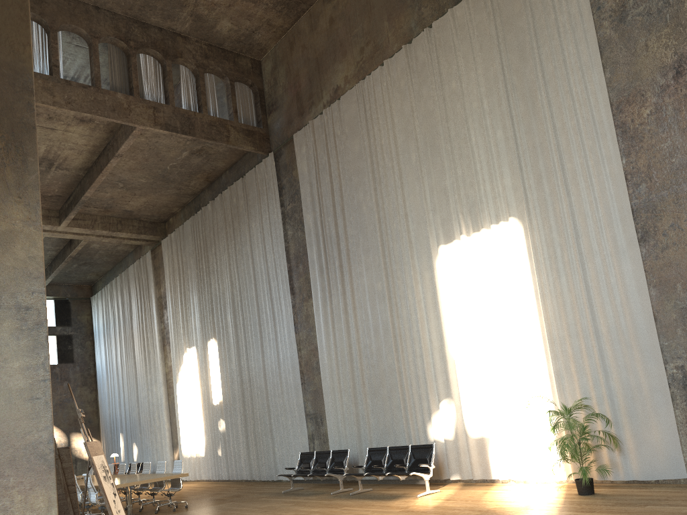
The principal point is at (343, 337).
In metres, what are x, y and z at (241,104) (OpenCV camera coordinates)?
(-2.78, -6.38, 16.14)

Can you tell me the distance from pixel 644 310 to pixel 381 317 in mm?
5383

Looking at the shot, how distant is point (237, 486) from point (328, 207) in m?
7.92

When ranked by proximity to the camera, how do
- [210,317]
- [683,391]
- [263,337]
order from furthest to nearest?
[210,317]
[263,337]
[683,391]

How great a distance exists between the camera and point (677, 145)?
8.08 m

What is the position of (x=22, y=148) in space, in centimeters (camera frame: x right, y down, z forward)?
(-296, -174, 544)

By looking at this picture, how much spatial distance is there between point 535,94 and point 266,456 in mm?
11060

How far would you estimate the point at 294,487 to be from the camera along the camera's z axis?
45.7ft

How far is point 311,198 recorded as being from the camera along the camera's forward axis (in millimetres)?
14332

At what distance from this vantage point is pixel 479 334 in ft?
34.2

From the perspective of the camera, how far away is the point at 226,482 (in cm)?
1799

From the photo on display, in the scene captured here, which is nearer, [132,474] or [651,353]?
[651,353]

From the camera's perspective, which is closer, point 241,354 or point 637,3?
point 637,3

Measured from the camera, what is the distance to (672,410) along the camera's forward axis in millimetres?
8037

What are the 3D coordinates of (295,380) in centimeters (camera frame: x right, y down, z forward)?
(-122, 110, 1497)

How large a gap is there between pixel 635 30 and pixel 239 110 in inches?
414

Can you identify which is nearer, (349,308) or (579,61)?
(579,61)

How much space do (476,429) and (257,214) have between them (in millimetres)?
8980

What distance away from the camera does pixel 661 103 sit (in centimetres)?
823

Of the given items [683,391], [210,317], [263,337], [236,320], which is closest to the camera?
[683,391]

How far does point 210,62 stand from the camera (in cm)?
1536

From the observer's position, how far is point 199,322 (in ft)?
62.9

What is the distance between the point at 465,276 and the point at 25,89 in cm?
749
